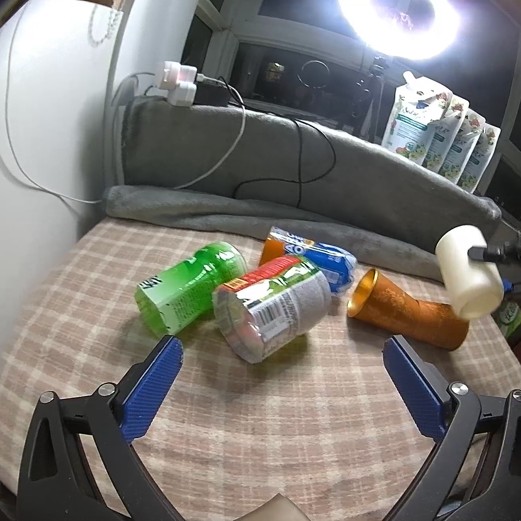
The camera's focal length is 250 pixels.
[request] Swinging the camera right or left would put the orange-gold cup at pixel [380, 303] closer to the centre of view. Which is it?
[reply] right
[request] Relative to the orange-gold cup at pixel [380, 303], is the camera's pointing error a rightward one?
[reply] no
